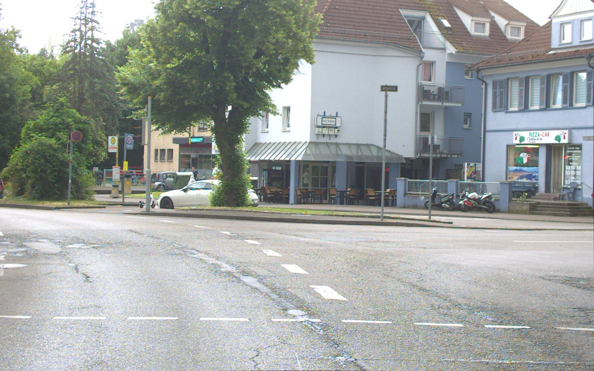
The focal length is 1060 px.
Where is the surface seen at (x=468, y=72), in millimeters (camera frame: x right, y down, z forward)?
(9972, -6252, 60797)

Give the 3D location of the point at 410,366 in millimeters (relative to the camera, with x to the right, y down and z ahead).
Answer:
(893, 1425, 8232)

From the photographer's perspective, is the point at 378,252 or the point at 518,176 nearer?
the point at 378,252

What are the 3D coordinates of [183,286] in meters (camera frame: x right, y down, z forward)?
(-1.40, 1.31, 13.37)

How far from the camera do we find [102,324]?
10.0 meters

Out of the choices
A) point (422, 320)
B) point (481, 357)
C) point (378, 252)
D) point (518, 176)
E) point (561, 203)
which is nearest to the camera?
point (481, 357)

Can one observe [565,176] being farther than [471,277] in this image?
Yes

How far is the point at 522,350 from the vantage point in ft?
30.6

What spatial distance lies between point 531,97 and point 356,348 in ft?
147

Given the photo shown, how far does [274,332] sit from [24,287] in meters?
4.54

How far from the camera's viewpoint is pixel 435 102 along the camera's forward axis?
58.3m

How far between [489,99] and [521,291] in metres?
48.4

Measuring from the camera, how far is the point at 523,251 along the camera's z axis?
23027 millimetres

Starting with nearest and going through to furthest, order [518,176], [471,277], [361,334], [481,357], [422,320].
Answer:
[481,357] → [361,334] → [422,320] → [471,277] → [518,176]

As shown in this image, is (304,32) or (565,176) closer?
(304,32)

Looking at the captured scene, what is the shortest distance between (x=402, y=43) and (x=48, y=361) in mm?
50952

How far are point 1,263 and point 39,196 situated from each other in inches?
1110

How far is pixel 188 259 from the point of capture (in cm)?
1733

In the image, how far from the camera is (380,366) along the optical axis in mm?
8175

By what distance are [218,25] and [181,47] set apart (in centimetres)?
322

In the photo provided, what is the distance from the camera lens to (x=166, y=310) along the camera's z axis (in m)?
11.0

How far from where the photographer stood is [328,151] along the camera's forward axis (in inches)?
2223

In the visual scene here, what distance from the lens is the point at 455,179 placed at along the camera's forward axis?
6058 centimetres
